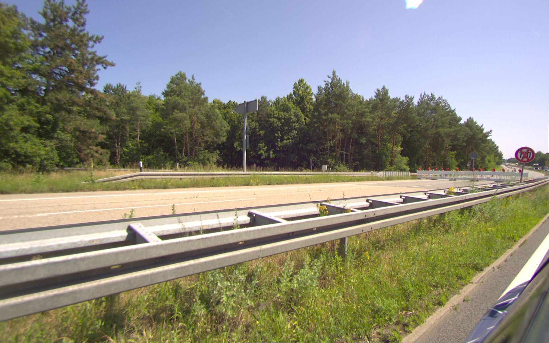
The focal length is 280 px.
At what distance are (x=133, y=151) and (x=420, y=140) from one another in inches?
2247

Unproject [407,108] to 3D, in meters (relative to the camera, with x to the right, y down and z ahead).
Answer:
(22.05, -9.23, 45.78)

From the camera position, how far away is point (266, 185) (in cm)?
1745

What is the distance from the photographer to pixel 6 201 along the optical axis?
325 inches

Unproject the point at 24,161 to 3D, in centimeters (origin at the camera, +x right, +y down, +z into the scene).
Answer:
(-1525, -41, 1757)

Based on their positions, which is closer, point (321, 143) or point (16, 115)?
point (16, 115)

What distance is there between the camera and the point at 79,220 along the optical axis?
5.53 meters

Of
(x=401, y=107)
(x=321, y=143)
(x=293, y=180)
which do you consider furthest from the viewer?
(x=321, y=143)

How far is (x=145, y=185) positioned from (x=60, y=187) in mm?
3278

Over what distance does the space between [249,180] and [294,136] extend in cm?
3719

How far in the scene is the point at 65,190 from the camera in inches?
450

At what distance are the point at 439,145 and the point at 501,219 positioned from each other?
62810 mm

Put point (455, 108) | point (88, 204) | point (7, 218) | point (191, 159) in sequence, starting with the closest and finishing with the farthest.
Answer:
point (7, 218) → point (88, 204) → point (191, 159) → point (455, 108)

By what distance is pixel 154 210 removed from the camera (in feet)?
22.5

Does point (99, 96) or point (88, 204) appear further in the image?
point (99, 96)

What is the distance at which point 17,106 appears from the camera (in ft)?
53.6

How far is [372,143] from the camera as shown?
54.8 metres

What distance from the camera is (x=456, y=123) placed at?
62.8 m

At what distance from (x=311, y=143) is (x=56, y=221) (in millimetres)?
44261

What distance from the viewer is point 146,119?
4561cm

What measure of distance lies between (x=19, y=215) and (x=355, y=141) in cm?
5362

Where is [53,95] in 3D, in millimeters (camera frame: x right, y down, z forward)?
(-12541, -4052, 16414)

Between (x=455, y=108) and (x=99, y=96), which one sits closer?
(x=99, y=96)
